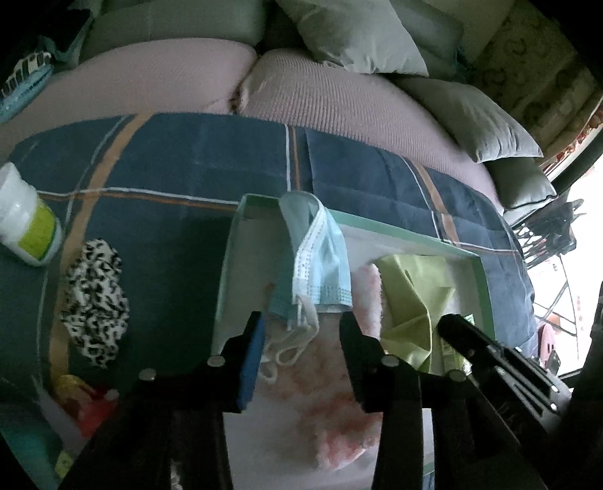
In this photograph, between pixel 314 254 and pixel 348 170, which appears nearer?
pixel 314 254

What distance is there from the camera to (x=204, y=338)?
0.478 feet

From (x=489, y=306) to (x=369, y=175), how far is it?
0.23 metres

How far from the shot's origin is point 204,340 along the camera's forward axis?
0.476 feet

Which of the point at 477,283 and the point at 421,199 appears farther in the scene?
the point at 421,199

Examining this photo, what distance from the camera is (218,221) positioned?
0.18 m

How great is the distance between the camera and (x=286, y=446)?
127 millimetres

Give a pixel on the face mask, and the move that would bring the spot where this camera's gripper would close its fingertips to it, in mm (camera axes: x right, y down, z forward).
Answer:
(321,256), offset (14, -37, 19)

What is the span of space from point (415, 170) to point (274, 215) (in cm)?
27.2

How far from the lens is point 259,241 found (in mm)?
185

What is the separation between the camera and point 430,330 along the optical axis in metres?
0.16

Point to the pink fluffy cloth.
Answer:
(331, 407)

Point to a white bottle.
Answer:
(26, 222)

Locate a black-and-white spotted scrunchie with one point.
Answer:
(94, 301)

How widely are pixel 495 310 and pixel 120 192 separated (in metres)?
0.48

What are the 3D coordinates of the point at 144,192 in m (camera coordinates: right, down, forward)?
(-0.142, -0.061, 0.171)

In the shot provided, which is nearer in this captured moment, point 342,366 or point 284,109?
point 342,366

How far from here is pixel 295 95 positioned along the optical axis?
1.092 feet

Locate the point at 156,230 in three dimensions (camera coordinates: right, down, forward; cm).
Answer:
(-11.8, -2.4, 16.3)

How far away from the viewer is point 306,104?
0.33m

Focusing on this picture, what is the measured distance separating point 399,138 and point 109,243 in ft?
1.52
